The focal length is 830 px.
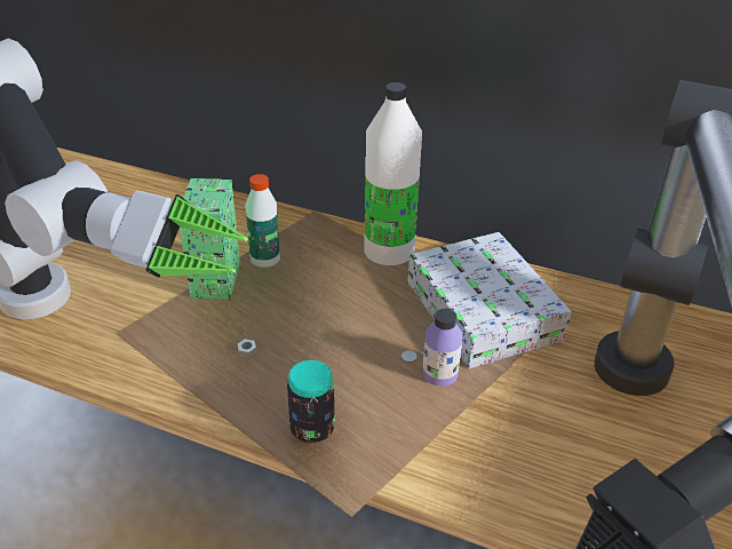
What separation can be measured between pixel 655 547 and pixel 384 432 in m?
0.524

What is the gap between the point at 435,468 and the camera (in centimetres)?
109.6

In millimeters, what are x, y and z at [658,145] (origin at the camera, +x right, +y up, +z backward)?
(520, 229, -1504)

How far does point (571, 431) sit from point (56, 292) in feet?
2.665

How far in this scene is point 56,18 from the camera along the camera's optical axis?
6.087ft

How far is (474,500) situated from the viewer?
1059 millimetres

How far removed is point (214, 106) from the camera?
1.833 m

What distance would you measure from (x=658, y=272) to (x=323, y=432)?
1.582 feet

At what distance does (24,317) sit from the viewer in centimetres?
129.6

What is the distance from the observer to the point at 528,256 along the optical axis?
1.753 meters

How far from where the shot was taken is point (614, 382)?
120.0cm

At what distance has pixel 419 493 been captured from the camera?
106.5cm

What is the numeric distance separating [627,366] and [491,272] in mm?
249

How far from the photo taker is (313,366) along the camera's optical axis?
42.79 inches

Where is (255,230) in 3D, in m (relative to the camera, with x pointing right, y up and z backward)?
(-0.183, 0.073, -1.365)

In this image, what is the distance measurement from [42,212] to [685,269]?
31.39 inches

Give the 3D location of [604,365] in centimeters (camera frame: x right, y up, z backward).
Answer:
(34.1, -13.0, -120.5)
